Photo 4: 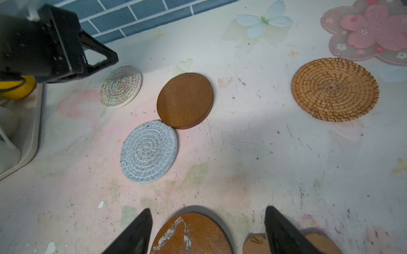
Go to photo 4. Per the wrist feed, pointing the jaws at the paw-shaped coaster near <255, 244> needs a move down.
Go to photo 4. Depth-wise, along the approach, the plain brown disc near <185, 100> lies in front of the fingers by 19.9 cm.
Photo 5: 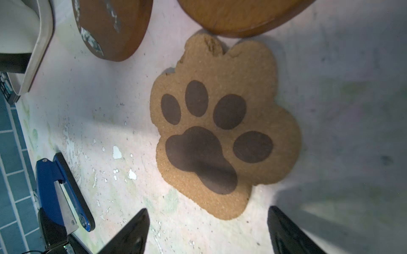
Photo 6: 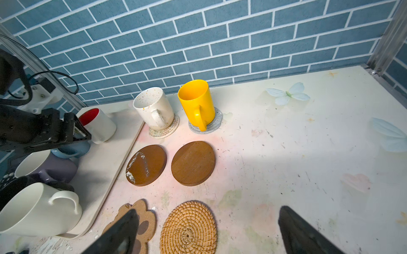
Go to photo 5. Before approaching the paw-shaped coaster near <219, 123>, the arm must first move 1.1 cm to the right and 4.7 cm up.
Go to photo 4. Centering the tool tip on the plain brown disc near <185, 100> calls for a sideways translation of 3.7 cm to the left.
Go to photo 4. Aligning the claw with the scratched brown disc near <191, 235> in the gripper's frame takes 1.8 cm to the left and 10.6 cm down.
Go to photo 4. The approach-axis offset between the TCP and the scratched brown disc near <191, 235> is 4.8 cm.
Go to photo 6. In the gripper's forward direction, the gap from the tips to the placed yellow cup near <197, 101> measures 27.3 cm.
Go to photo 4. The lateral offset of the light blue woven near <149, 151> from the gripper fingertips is 9.7 cm to the left.
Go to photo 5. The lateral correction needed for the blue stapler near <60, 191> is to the left.
